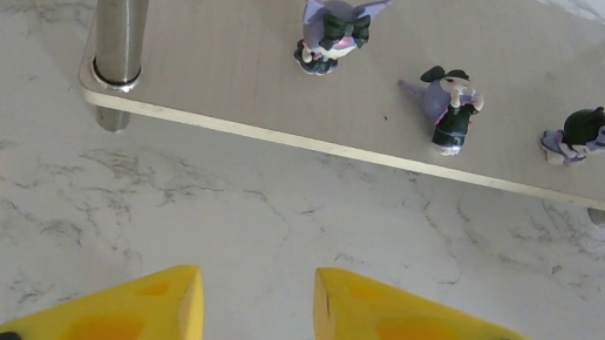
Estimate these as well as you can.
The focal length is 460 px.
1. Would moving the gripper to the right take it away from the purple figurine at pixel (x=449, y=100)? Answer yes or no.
no
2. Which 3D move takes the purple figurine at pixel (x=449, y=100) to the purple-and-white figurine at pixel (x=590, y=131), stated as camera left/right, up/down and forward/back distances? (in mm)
right 108 millimetres, down 20 millimetres and forward 18 millimetres
